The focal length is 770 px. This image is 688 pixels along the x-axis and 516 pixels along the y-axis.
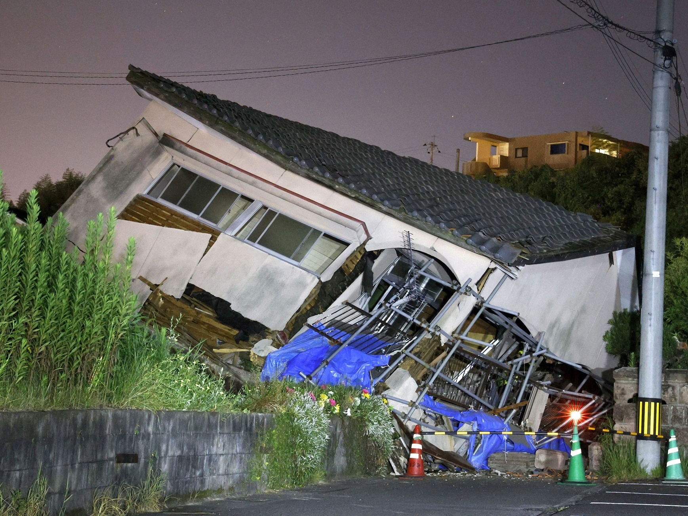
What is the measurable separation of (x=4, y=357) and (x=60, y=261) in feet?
3.28

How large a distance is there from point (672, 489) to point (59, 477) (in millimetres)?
8003

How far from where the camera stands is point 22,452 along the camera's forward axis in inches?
232

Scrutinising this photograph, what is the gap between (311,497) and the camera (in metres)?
9.02

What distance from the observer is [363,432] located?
1246 centimetres

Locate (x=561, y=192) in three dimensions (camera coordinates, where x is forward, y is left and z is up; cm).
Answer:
(4394, -1241, 376)

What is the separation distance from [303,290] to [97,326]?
912 cm

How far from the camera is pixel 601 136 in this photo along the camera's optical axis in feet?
207

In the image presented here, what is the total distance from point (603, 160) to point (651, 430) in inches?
1256

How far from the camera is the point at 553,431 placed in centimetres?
1828

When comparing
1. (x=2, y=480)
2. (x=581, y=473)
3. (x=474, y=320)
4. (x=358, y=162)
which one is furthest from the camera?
(x=358, y=162)

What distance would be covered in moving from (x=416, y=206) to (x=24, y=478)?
426 inches

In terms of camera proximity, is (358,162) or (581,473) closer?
(581,473)

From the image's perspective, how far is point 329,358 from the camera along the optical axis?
14.7 meters

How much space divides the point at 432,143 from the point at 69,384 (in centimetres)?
6860

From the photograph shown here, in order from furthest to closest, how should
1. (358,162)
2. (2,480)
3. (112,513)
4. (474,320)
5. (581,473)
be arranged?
(358,162), (474,320), (581,473), (112,513), (2,480)

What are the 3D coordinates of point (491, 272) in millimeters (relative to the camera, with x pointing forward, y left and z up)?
(15109, -2905, -280)

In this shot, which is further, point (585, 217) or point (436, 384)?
point (585, 217)

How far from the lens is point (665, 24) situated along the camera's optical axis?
13.0 meters

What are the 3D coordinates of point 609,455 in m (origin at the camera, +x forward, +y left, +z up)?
(12.61, -4.36, -3.24)

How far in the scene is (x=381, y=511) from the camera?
7.95 m

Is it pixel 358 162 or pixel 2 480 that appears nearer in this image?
pixel 2 480

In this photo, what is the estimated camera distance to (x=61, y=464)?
6.27 m
